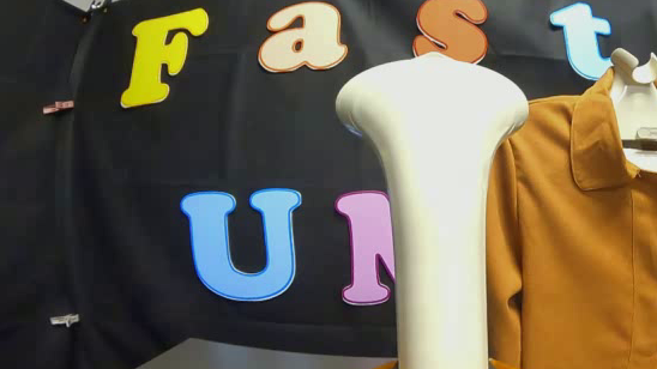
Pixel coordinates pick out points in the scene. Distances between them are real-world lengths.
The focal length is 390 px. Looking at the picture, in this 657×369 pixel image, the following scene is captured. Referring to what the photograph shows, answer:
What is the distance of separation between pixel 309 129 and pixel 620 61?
2.416 ft

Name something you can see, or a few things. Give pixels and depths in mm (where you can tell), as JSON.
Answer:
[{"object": "white garment steamer", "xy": [439, 227], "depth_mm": 121}, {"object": "rust-orange buttoned shirt", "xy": [643, 286], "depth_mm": 321}, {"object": "white hanger", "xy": [649, 107]}]

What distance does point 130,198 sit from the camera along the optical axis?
3.400 feet

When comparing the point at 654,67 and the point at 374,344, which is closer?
the point at 654,67

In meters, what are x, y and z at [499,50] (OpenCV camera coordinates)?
(0.438, -0.425, 0.934)

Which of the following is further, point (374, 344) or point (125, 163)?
point (125, 163)

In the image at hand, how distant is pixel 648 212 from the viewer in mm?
329

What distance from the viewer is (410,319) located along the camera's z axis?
11.7cm

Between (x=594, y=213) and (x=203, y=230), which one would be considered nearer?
(x=594, y=213)

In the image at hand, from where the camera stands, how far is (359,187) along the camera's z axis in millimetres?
963

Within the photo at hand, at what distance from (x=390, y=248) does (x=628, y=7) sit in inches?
46.55

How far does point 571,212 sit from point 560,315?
132 millimetres

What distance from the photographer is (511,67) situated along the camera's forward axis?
0.927m

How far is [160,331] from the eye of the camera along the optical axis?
1006mm

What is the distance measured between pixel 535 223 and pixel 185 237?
34.97 inches

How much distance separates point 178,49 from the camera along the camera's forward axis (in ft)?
3.448

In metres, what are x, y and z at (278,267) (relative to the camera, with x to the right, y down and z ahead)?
(-0.133, 0.236, 0.973)

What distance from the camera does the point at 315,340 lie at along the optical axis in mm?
948
